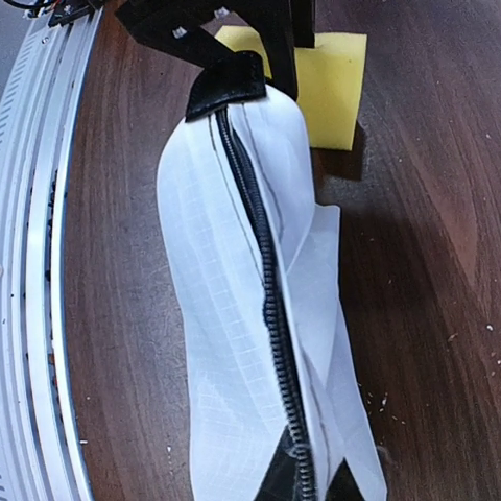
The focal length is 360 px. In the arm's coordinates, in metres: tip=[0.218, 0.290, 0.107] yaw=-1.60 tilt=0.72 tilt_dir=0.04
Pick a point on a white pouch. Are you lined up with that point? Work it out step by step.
White pouch: pixel (252, 244)
Going straight down, the gripper lands at: (318, 398)
Gap right in the picture ≈ -0.017 m
Gap up in the picture ≈ 0.059 m
Picture right, in the arm's axes = (cos(yaw), sin(yaw)) = (cos(-1.60), sin(-1.60)) = (-0.029, -1.000)
Picture up, in the arm's axes = (-sin(yaw), cos(yaw)) = (1.000, -0.029)
Move = gap right * picture right + gap up * picture up = -0.017 * (-0.029, -1.000) + 0.059 * (1.000, -0.029) = (0.059, 0.015) m
New position = tip + move = (0.218, 0.290) + (0.059, 0.015) = (0.277, 0.305) m
Length of the move = sqrt(0.059^2 + 0.015^2) = 0.061 m
Lined up (within 0.02 m)? 0.061 >= 0.02, so no
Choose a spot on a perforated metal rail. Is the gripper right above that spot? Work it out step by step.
Perforated metal rail: pixel (18, 359)
Going straight down, the gripper lands at: (318, 398)
Gap right in the picture ≈ -0.226 m
Gap up in the picture ≈ 0.005 m
Picture right, in the arm's axes = (cos(yaw), sin(yaw)) = (cos(-1.60), sin(-1.60)) = (-0.029, -1.000)
Picture up, in the arm's axes = (-sin(yaw), cos(yaw)) = (1.000, -0.029)
Move = gap right * picture right + gap up * picture up = -0.226 * (-0.029, -1.000) + 0.005 * (1.000, -0.029) = (0.012, 0.226) m
New position = tip + move = (0.218, 0.290) + (0.012, 0.226) = (0.230, 0.516) m
Length of the move = sqrt(0.012^2 + 0.226^2) = 0.226 m
Lined up (within 0.02 m)? 0.226 >= 0.02, so no
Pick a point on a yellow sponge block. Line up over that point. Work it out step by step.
Yellow sponge block: pixel (331, 68)
Going straight down, the gripper lands at: (318, 398)
Gap right in the picture ≈ 0.013 m
Gap up in the picture ≈ 0.165 m
Picture right, in the arm's axes = (cos(yaw), sin(yaw)) = (cos(-1.60), sin(-1.60)) = (-0.029, -1.000)
Picture up, in the arm's axes = (-sin(yaw), cos(yaw)) = (1.000, -0.029)
Move = gap right * picture right + gap up * picture up = 0.013 * (-0.029, -1.000) + 0.165 * (1.000, -0.029) = (0.165, -0.018) m
New position = tip + move = (0.218, 0.290) + (0.165, -0.018) = (0.383, 0.272) m
Length of the move = sqrt(0.165^2 + (-0.018)^2) = 0.166 m
Lined up already (within 0.02 m)? 0.166 >= 0.02, so no
